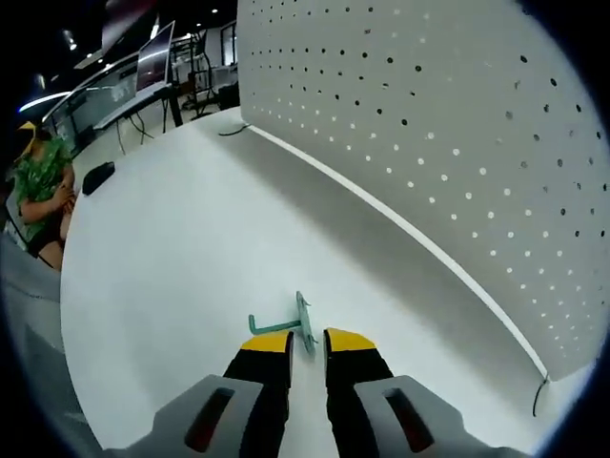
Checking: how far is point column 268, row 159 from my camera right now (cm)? 26.5 centimeters.
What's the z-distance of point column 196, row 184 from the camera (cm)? 22.7 centimeters.
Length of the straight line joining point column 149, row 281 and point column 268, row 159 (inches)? 8.5 inches.
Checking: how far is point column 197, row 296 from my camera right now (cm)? 13.9 centimeters.
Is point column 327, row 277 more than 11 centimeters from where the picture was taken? Yes.
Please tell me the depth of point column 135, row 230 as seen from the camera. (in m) 0.175 meters.
